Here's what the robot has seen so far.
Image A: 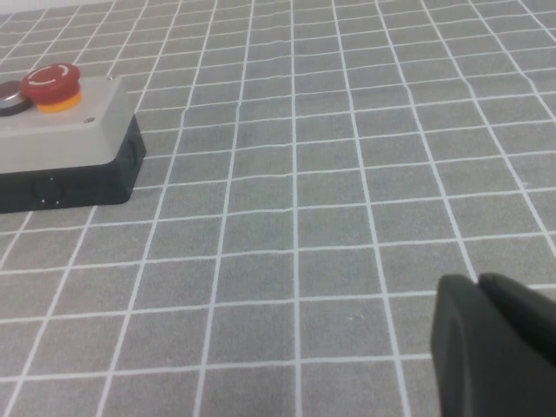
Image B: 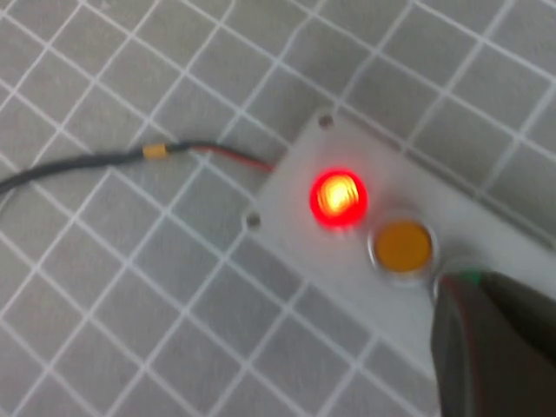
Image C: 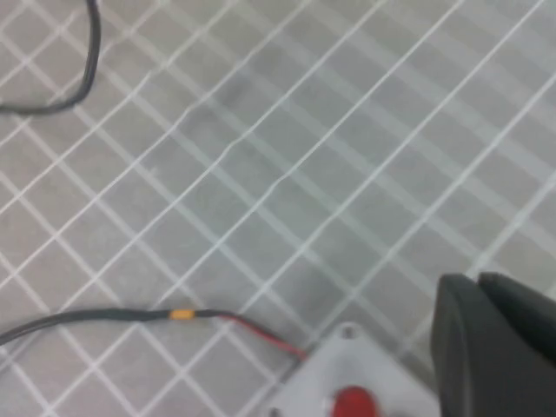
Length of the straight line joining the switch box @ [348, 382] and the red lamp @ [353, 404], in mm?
That's roughly 19 mm.

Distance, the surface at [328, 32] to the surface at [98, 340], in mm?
Looks like 304 mm.

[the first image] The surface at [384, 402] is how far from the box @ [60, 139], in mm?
I get 251 mm.

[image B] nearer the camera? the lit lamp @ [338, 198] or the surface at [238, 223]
The closer one is the lit lamp @ [338, 198].

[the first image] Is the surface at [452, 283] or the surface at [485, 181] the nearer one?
It's the surface at [452, 283].

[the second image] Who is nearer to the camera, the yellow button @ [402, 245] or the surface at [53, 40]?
The yellow button @ [402, 245], by the look of it.

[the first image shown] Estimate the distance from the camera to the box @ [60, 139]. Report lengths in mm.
Maybe 342 mm.

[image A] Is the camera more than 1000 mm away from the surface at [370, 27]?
no

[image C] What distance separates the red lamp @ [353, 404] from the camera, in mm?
It's about 270 mm away.

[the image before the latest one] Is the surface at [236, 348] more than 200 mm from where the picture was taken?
yes

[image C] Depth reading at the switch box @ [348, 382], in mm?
Approximately 288 mm.

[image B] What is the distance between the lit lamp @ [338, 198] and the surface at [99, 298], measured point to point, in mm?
I get 179 mm.

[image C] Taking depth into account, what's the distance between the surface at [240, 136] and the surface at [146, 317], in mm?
Best guess: 157 mm.

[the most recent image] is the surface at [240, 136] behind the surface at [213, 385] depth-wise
yes

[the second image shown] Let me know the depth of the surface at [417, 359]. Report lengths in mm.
It's roughly 231 mm from the lens.

